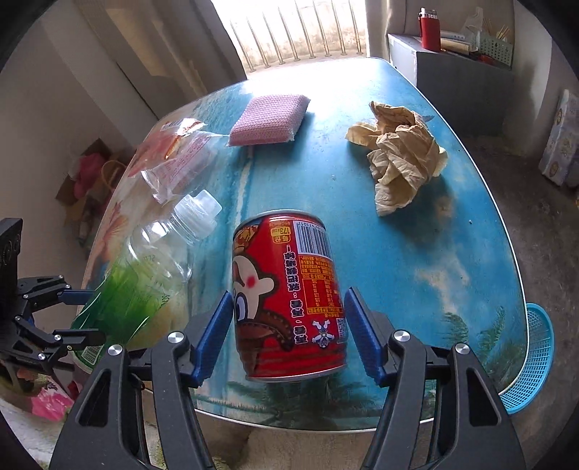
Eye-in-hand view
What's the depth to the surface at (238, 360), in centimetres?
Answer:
The depth is 15.6 cm.
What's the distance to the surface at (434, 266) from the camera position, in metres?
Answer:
I'd say 0.146 m.
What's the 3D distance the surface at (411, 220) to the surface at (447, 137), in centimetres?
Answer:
They're about 14.1 cm apart.
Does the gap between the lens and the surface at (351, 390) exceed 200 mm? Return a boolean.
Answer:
false
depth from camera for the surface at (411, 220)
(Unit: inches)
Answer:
I'd say 6.6 in.
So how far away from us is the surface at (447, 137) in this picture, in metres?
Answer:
Its depth is about 0.195 m.
